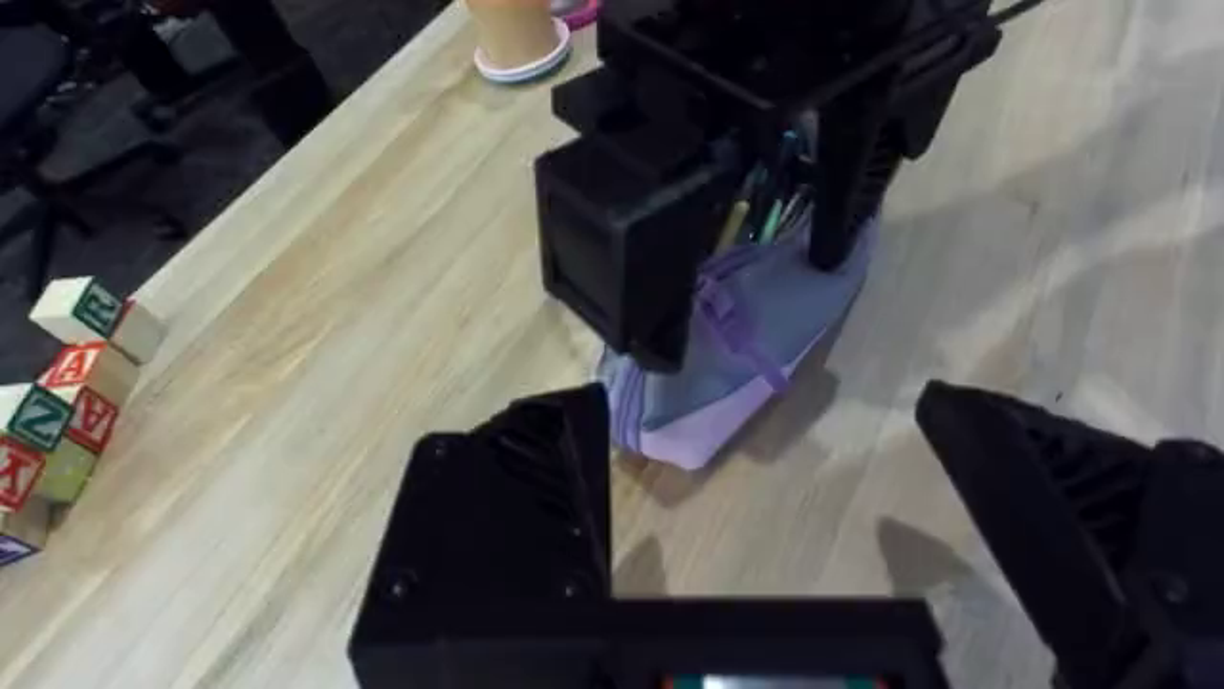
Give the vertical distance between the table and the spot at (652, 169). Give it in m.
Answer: 0.175 m
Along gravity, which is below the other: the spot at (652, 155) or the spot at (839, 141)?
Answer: the spot at (839, 141)
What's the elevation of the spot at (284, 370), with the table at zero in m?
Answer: 0.000 m
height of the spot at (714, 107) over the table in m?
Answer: 0.178 m
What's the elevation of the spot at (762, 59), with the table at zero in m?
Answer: 0.182 m
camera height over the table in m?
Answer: 0.302 m
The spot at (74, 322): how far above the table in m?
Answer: 0.050 m
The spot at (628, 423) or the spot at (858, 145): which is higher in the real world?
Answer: the spot at (858, 145)
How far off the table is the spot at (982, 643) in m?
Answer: 0.000 m
